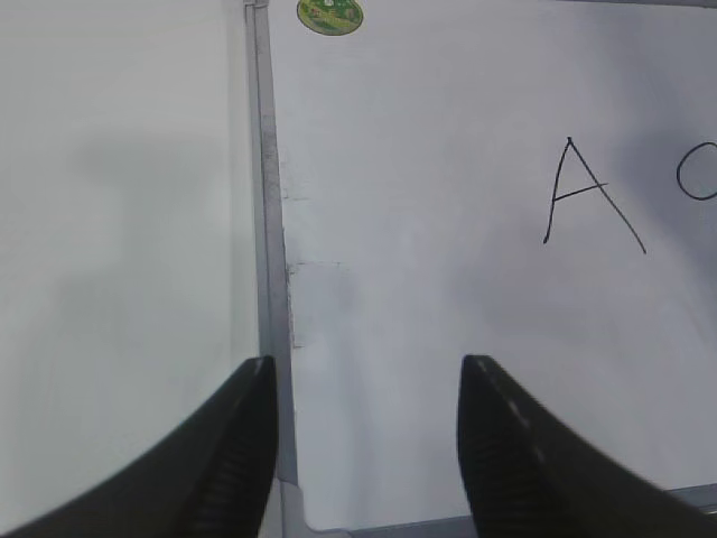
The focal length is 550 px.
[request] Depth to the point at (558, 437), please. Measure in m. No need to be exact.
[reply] 0.08 meters, roughly.
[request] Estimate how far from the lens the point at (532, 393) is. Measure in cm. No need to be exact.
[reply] Approximately 31 centimeters.
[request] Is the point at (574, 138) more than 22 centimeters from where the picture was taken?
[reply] Yes.
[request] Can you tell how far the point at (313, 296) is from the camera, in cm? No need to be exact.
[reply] About 32 centimeters.
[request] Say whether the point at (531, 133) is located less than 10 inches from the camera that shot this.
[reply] No.
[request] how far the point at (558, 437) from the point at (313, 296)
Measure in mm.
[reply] Around 240 millimeters, point to point.
